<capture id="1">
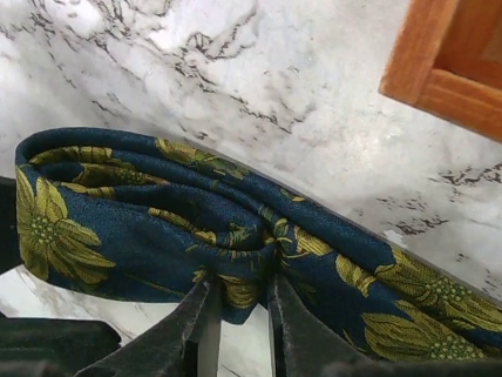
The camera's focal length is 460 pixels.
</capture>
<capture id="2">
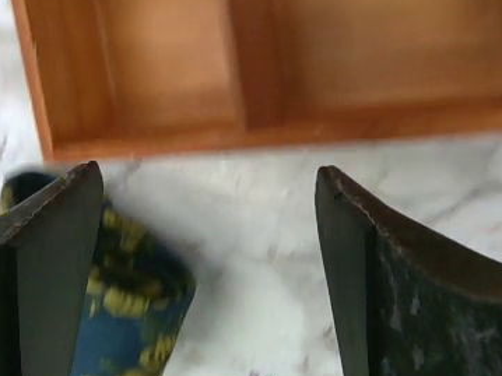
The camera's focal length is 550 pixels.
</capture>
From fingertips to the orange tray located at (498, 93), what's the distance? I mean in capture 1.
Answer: Close to 10.2 cm.
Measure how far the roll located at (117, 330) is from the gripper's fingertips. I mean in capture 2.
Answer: 9.6 cm away.
